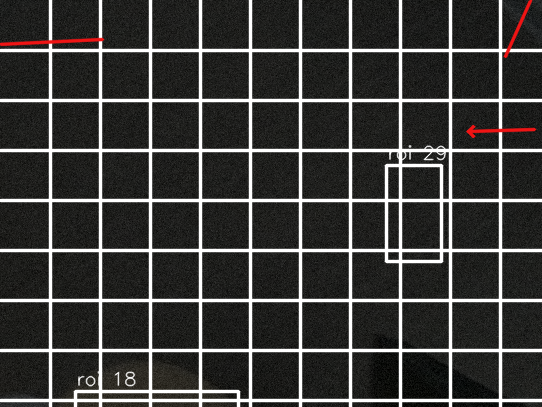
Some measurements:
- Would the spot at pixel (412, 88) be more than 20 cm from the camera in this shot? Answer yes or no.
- yes
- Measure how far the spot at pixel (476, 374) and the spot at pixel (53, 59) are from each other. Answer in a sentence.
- It's about 30.7 cm.
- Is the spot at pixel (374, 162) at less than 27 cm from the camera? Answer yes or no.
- no
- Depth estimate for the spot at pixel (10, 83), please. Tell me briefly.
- Close to 42.9 cm.
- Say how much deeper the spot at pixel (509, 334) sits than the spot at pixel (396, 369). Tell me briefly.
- 18.2 cm, approximately.
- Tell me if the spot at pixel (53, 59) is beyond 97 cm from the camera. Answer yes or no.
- no
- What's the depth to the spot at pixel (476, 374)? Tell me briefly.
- Close to 31.0 cm.
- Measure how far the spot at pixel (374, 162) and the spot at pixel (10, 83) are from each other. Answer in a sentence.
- I get 23.4 cm.
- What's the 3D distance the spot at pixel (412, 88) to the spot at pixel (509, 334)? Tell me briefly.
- Estimated: 13.6 cm.
